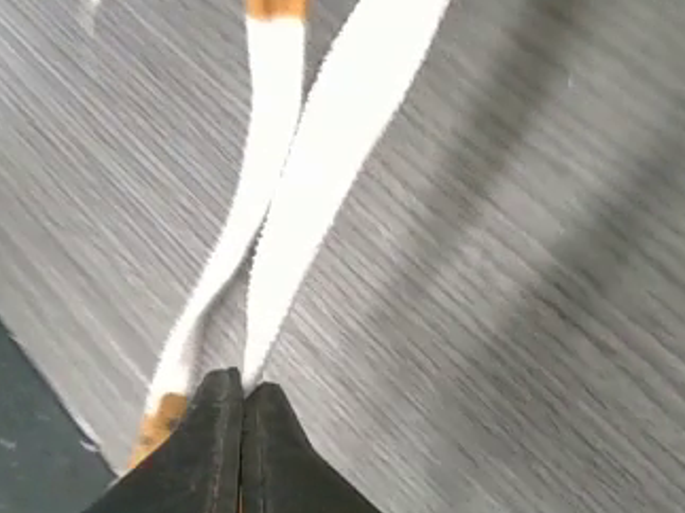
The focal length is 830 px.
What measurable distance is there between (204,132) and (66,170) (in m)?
0.052

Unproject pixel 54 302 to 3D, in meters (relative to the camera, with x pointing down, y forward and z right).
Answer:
(0.014, 0.242, -0.087)

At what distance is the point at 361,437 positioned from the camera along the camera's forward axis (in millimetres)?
193

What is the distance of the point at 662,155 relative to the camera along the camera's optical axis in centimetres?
16.1

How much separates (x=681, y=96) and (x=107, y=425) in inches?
6.62

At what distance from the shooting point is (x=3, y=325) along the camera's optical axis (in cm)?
25.3

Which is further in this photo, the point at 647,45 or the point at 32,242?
the point at 32,242

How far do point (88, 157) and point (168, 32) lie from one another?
4.4 centimetres

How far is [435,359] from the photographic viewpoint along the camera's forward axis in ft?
0.603

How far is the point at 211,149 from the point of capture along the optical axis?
21.1 cm

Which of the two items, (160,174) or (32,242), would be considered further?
(32,242)

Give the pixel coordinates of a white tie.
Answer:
[372,66]

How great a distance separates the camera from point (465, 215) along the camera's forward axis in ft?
0.589

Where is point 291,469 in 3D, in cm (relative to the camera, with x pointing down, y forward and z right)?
(2.6, 9.9, -0.6)

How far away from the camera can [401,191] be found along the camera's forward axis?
0.612ft

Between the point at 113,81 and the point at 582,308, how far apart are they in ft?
0.452

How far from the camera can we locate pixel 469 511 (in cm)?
18.1

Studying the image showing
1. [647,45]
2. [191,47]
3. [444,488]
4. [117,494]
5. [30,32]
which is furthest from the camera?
[30,32]
